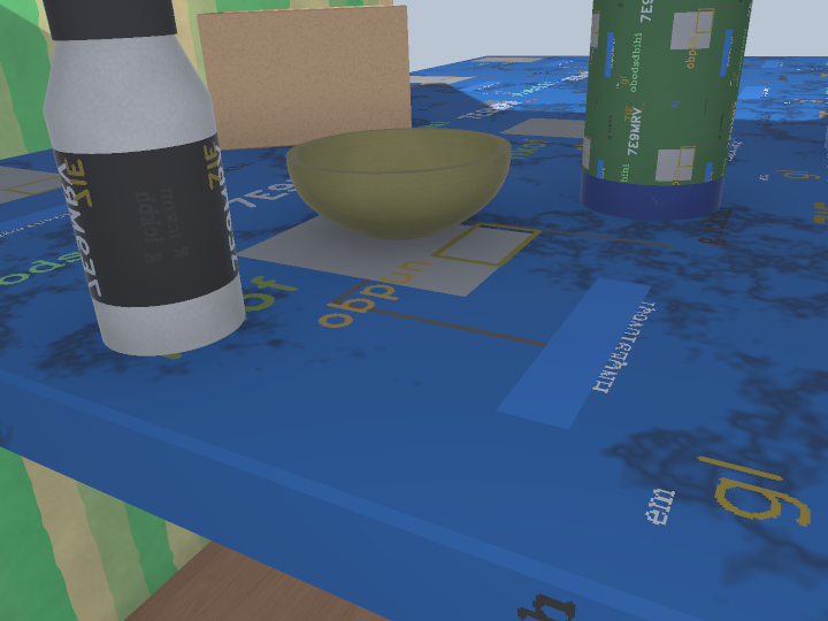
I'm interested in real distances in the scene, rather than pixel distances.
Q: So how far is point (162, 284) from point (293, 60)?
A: 30 centimeters
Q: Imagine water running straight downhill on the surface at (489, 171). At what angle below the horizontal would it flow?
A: 85 degrees
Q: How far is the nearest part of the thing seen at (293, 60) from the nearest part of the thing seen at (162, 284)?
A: 26 centimeters
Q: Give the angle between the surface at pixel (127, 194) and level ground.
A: 90 degrees
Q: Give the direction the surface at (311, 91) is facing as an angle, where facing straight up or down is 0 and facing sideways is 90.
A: 90 degrees
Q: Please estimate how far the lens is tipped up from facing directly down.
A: 65 degrees
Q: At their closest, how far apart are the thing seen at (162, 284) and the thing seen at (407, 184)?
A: 5 centimeters
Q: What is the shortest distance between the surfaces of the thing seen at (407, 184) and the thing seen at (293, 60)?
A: 15 centimeters
